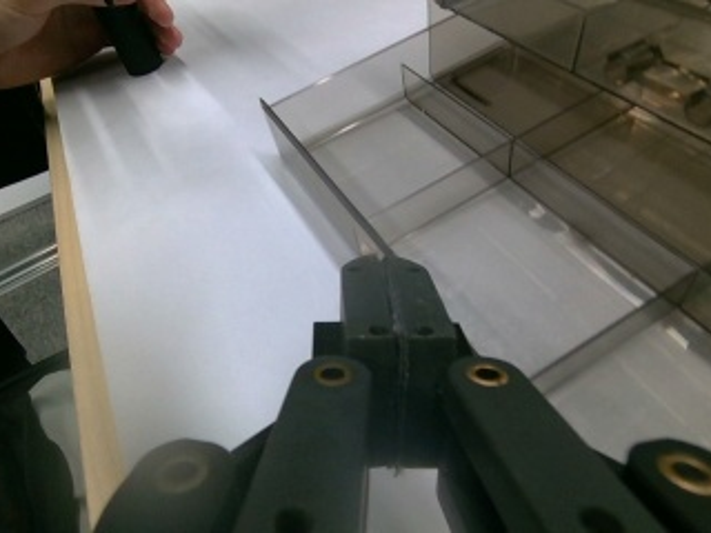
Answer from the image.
<question>Find the distance between the spot at 116,329 and the camera. I need it in m. Answer in a sentence.</question>
<answer>Measured from the camera, the spot at 116,329 is 0.174 m away.</answer>
<question>which one is more distant the spot at 623,52 or the spot at 438,43
Answer in a sentence.</question>
<answer>Comparing the spot at 623,52 with the spot at 438,43, the object at greater depth is the spot at 438,43.</answer>
<question>Which is the far one, the spot at 274,23 or the spot at 503,431? Answer in a sentence.</question>
<answer>Between the spot at 274,23 and the spot at 503,431, the more distant from the lens is the spot at 274,23.</answer>
<question>Can you tell how far the spot at 129,349 is from the camera? I need it in m. Answer in a sentence.</question>
<answer>The distance between the lens and the spot at 129,349 is 0.167 m.</answer>
